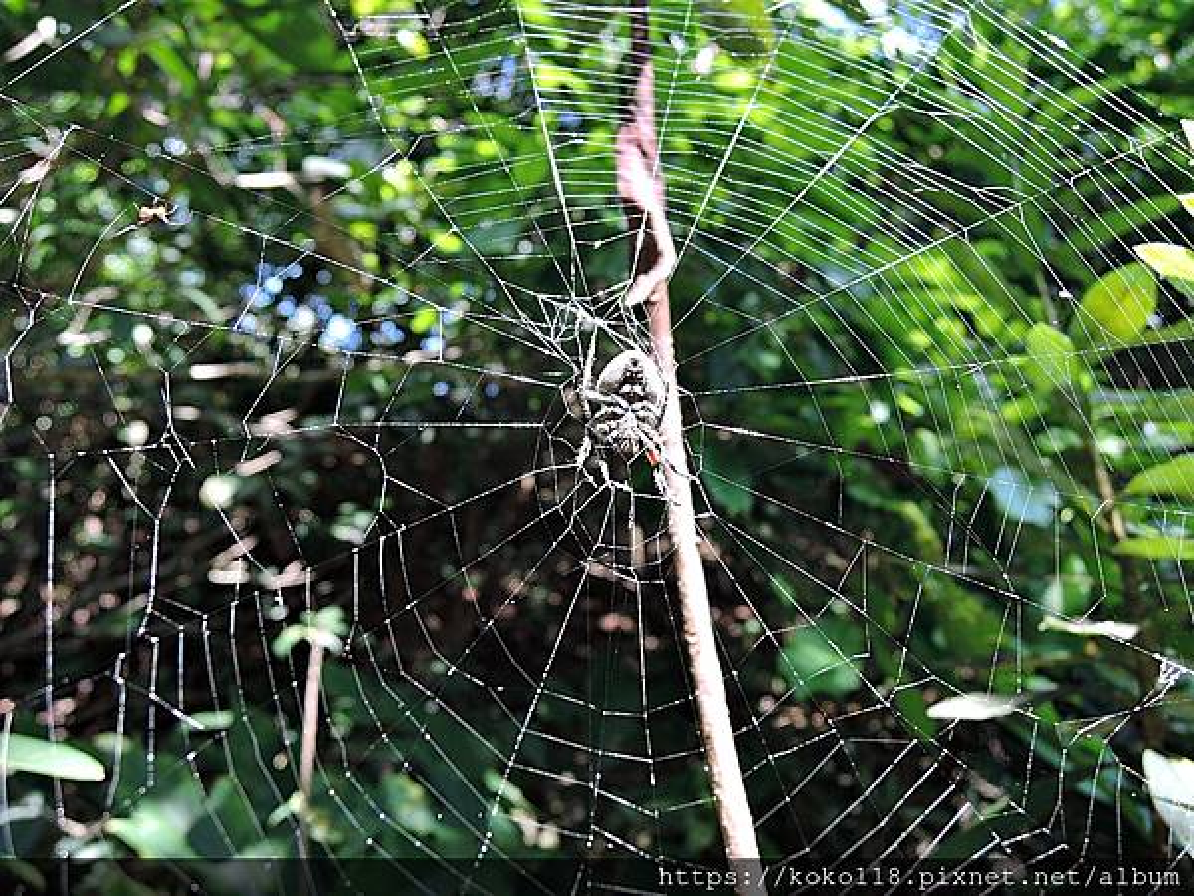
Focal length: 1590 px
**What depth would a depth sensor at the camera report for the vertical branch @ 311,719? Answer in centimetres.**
61.5 centimeters

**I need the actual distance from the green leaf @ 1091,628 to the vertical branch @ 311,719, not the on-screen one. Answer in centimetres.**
29.3 centimeters

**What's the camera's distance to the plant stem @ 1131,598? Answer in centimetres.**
58.4 centimeters

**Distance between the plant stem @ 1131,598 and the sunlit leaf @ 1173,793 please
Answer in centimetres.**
10.5 centimeters

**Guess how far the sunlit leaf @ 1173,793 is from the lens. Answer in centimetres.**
49.5 centimeters

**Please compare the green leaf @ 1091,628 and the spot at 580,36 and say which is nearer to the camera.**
the green leaf @ 1091,628

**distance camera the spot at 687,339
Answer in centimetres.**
73.9 centimeters

